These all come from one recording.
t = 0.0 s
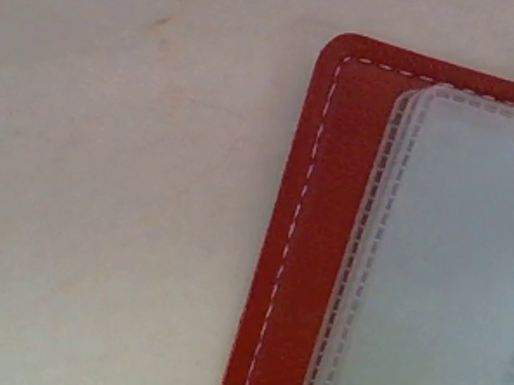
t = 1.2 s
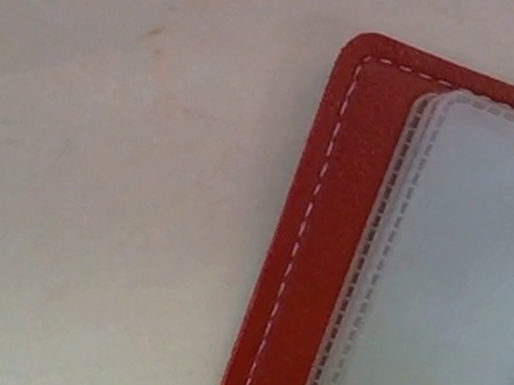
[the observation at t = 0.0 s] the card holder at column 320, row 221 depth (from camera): 0.100 m
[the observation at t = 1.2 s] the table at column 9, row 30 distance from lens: 0.105 m
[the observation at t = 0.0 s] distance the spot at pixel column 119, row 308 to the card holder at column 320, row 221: 0.032 m
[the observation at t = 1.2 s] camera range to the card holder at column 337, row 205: 0.095 m
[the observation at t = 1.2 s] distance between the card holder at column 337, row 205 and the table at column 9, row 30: 0.056 m
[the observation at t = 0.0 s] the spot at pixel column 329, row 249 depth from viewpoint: 0.099 m
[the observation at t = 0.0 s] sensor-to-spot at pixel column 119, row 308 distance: 0.103 m
